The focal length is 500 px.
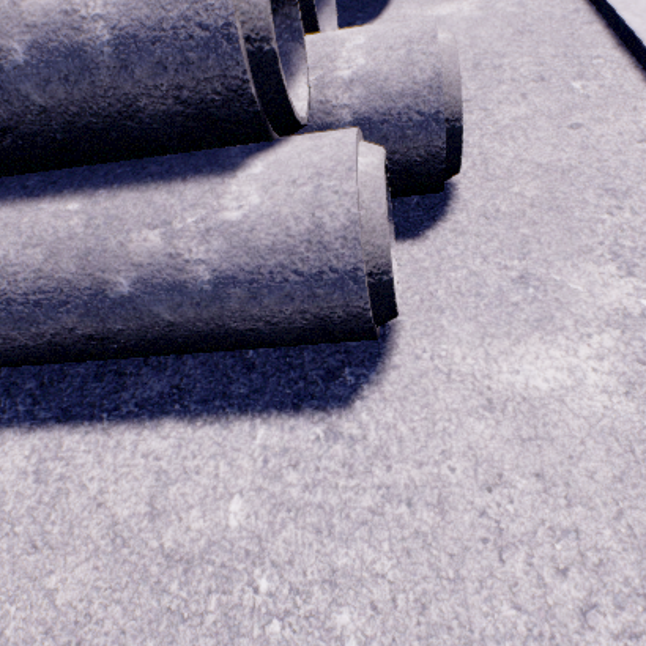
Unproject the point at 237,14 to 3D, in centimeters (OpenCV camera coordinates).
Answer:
(-33, -121, 200)

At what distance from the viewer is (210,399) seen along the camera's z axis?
2.67m

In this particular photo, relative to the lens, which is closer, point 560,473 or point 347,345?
point 560,473

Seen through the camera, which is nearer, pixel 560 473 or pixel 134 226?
pixel 560 473

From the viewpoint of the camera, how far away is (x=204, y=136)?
234 centimetres

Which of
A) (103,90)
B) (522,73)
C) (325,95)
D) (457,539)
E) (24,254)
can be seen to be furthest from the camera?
(522,73)

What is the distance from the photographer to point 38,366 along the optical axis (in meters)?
3.07

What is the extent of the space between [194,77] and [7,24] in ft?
2.59

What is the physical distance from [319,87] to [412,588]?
258 centimetres

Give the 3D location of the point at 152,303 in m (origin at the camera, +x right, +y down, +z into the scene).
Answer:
(-0.77, -0.09, 2.33)

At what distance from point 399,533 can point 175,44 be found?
2.17 metres

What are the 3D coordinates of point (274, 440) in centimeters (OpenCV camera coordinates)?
(-23, 56, 244)

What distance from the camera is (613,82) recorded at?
3.88m

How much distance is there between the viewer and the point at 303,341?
2.52 meters

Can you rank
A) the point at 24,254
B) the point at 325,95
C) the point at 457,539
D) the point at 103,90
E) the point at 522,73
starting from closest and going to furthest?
the point at 457,539 → the point at 103,90 → the point at 24,254 → the point at 325,95 → the point at 522,73

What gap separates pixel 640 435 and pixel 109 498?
240 centimetres

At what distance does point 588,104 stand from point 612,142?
537 millimetres

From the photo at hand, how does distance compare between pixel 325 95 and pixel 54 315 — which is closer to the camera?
pixel 54 315

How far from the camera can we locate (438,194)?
11.1 feet

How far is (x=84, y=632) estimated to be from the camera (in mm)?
2053

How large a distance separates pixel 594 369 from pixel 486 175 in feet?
5.44

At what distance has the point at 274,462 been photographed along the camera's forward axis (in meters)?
2.36

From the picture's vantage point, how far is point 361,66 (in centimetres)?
285
